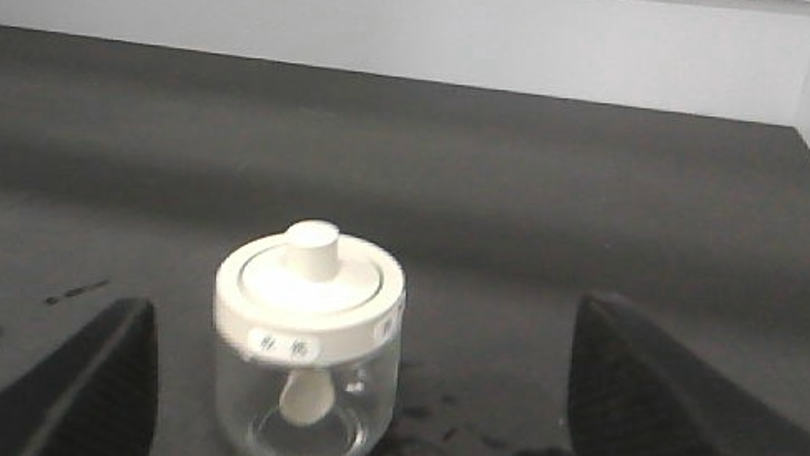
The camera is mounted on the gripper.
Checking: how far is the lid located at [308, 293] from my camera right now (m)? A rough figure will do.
It's roughly 0.34 m from the lens.

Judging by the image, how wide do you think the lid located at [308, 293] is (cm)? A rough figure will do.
Probably around 8 cm.

